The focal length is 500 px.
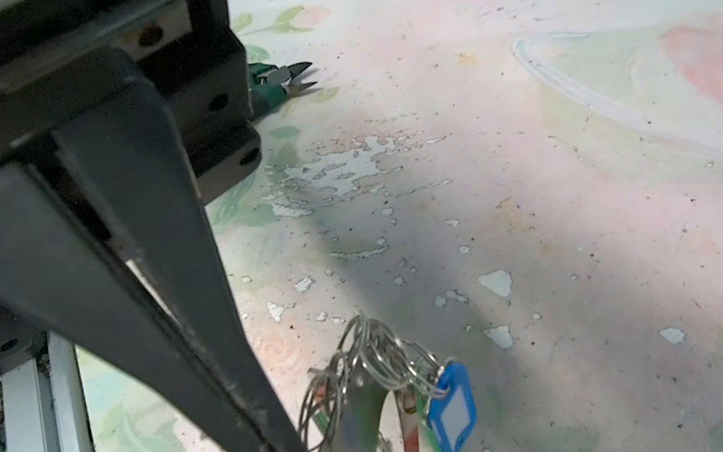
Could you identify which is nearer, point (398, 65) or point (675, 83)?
point (675, 83)

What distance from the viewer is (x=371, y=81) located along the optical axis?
0.464 metres

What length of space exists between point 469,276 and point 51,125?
265 millimetres

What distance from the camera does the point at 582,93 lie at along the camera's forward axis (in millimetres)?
404

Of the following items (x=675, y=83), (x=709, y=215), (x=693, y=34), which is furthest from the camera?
(x=693, y=34)

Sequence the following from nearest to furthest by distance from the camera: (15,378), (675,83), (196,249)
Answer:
(196,249) → (15,378) → (675,83)

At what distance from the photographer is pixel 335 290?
331mm

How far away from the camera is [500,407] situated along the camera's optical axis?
26.6 centimetres

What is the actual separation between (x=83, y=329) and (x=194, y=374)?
0.020m

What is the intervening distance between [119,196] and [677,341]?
0.289 meters

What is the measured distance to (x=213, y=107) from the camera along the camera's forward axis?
124mm

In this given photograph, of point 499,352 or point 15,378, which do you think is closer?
point 499,352

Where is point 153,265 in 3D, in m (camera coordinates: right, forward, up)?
(-0.037, 0.092, -0.007)

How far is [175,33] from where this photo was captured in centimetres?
10.9

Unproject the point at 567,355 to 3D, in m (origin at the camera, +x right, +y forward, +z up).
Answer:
(0.116, 0.277, -0.068)

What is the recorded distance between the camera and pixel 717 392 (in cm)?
25.1

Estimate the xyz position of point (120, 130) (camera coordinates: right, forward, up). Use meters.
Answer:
(-0.042, 0.092, 0.016)

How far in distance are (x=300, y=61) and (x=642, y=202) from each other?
1.037 ft

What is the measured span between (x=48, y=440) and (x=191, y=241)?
0.287 meters

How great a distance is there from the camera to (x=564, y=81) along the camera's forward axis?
1.371 feet

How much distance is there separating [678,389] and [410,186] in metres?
0.206

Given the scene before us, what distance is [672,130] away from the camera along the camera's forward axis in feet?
1.196

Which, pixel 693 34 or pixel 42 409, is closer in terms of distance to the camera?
pixel 42 409
